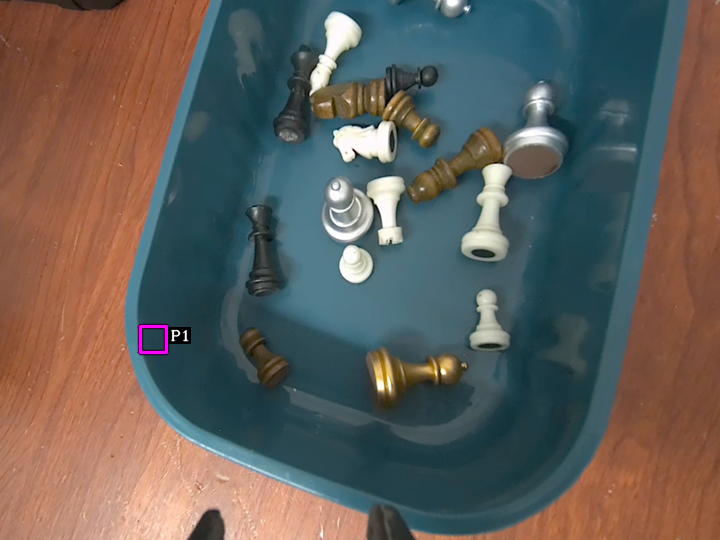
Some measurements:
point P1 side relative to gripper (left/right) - Left.
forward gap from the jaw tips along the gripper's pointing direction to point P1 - 7.7 cm.
